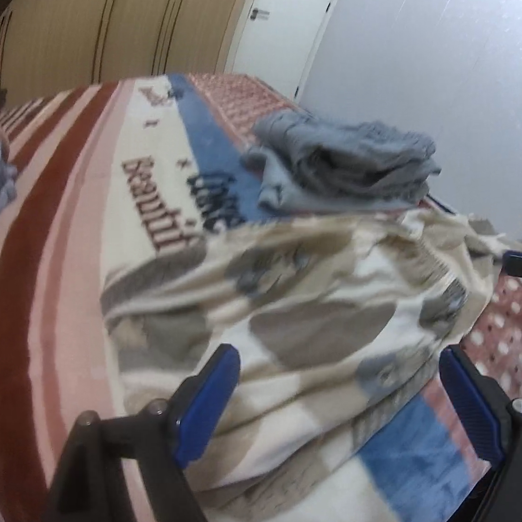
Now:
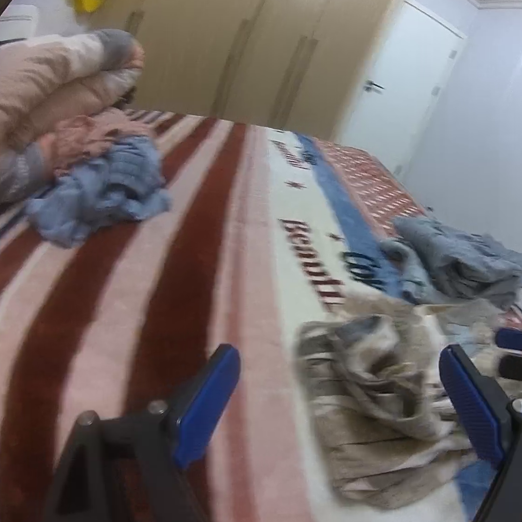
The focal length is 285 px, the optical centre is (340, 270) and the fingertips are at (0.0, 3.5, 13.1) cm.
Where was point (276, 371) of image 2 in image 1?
[89, 346]
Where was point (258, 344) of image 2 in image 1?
[73, 315]
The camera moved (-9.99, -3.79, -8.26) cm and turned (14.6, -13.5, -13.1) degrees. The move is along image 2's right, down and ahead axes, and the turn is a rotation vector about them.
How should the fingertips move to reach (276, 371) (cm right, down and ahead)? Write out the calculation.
Same point in image 1: (89, 346)
Lens distortion: too large to triangulate
Estimated depth ≈ 25.2 cm
Right of the camera ≈ -6.0 cm
Down from the camera ≈ 9.5 cm
Offset = (right, down, depth) − fingertips = (-6.0, 9.5, 25.2) − (0.0, 3.5, 13.1) = (-6.0, 6.0, 12.1) cm
Would the fingertips close on that exact spot? no
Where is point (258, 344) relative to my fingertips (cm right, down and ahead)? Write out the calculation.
Same point in image 1: (73, 315)
Lens distortion: too large to triangulate
Estimated depth ≈ 26.8 cm
Right of the camera ≈ -8.1 cm
Down from the camera ≈ 7.3 cm
Offset = (right, down, depth) − fingertips = (-8.1, 7.3, 26.8) − (0.0, 3.5, 13.1) = (-8.1, 3.8, 13.7) cm
Would the fingertips close on that exact spot? no
